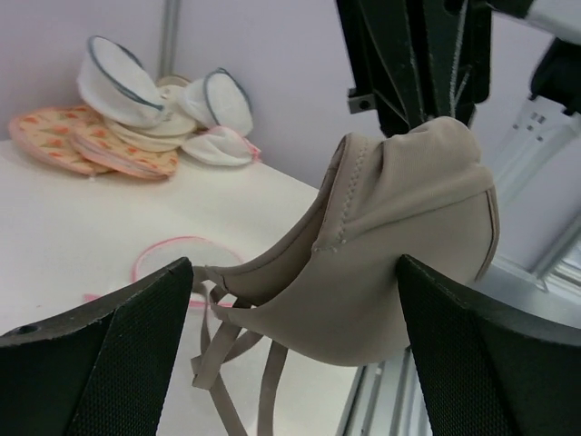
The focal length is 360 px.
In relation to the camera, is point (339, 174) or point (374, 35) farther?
point (374, 35)

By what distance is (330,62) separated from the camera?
2.496 feet

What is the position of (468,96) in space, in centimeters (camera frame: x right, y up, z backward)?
(9.3, 6.6, -18.9)

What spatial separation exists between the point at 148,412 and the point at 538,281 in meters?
0.869

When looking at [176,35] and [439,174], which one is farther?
[176,35]

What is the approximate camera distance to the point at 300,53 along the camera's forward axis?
77.6 cm

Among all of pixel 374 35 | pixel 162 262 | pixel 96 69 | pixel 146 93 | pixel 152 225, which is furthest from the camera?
pixel 146 93

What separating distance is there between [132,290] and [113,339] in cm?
2.6

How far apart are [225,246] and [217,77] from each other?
1.352ft

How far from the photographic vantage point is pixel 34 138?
1.910 feet

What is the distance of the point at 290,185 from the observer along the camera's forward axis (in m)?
0.793

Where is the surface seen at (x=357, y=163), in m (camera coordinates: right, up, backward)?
(0.022, 0.020, -0.126)

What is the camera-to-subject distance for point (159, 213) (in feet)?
1.895

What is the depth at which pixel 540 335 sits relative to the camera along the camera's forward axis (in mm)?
69

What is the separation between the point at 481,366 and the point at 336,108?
773mm

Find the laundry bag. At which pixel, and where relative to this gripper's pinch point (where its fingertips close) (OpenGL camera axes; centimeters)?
(399, 236), offset (4.1, 1.2, 1.5)

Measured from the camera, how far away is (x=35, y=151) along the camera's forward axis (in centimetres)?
56.5

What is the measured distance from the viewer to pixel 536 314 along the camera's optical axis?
670mm
